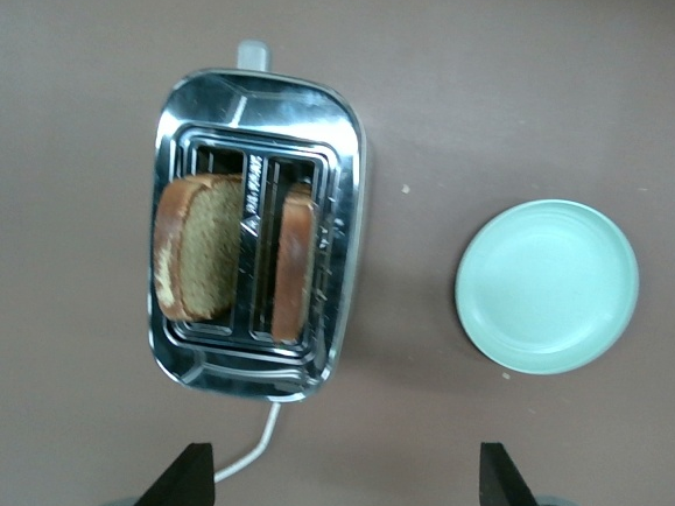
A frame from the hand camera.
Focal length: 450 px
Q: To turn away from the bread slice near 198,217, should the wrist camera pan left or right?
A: Right.
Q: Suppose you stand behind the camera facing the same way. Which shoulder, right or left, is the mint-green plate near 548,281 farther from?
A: Left.
